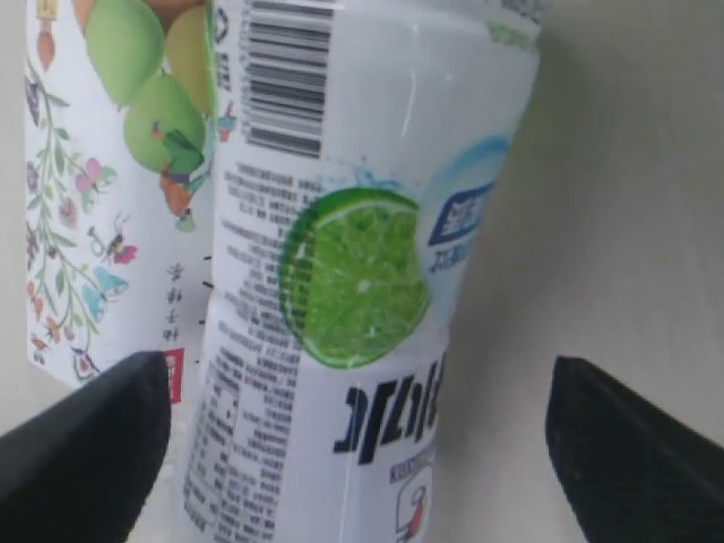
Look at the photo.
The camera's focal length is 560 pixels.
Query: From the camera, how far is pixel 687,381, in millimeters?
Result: around 133 millimeters
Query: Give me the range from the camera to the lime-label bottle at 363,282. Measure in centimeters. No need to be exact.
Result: around 11 centimeters
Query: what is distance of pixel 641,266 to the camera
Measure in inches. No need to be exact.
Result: around 5 inches
